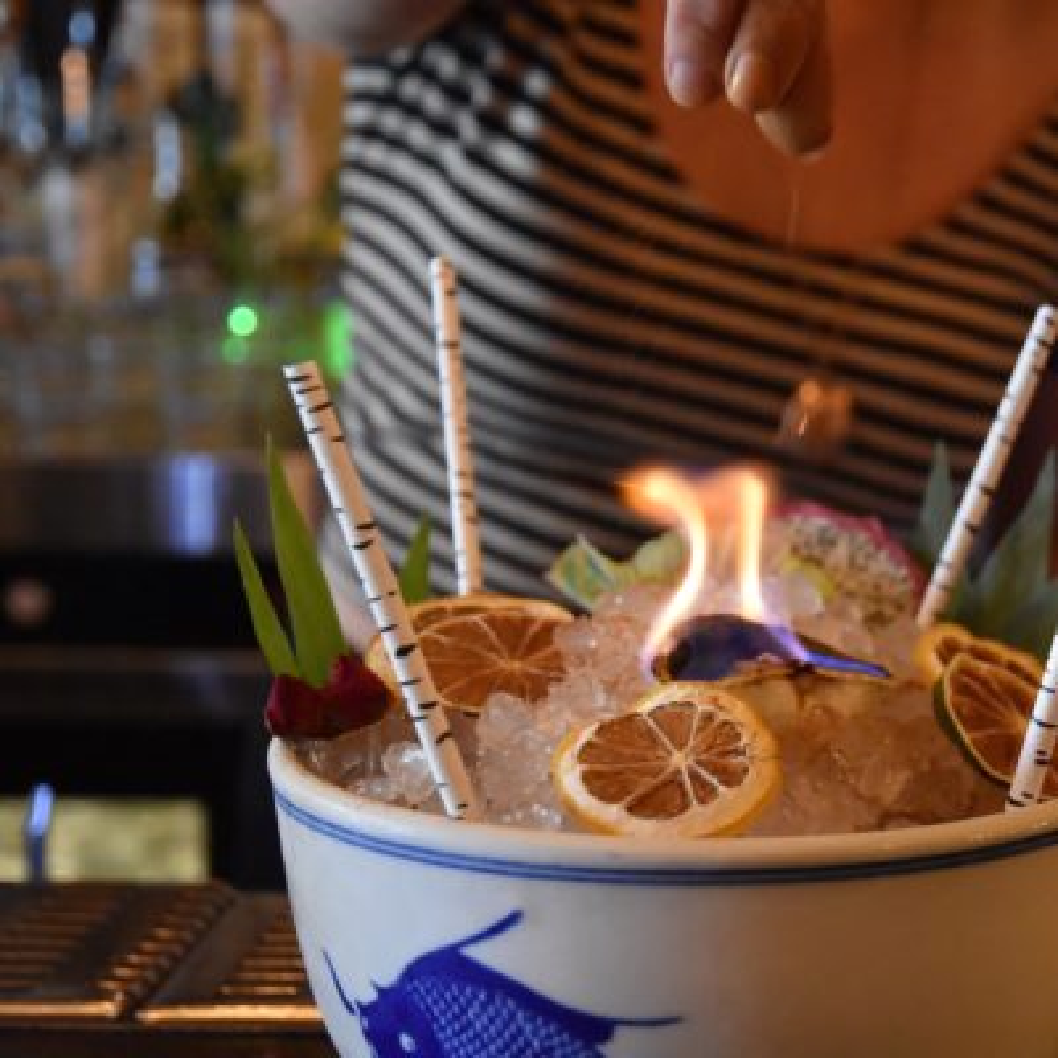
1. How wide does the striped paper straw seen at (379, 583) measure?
0.7 centimeters or so.
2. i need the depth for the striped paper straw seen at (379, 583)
About 70.7 centimeters from the camera.
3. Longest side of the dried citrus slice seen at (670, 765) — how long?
Roughly 4.9 centimeters at its longest.
